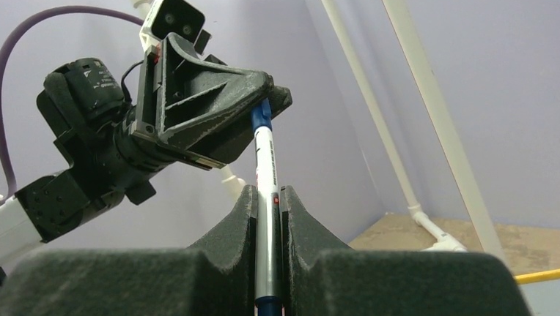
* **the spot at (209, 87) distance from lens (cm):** 21.0
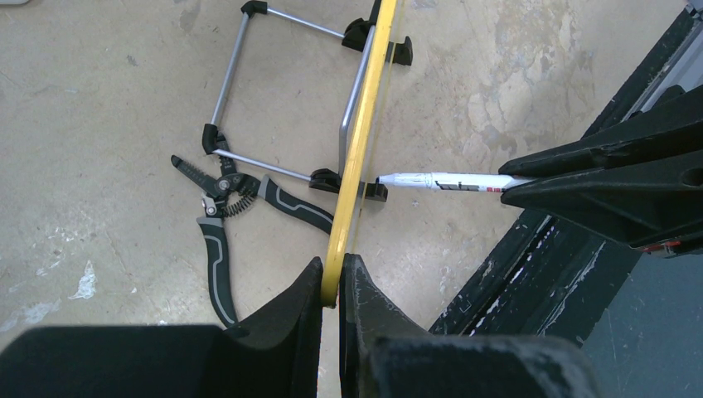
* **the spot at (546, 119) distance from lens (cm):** 41.9
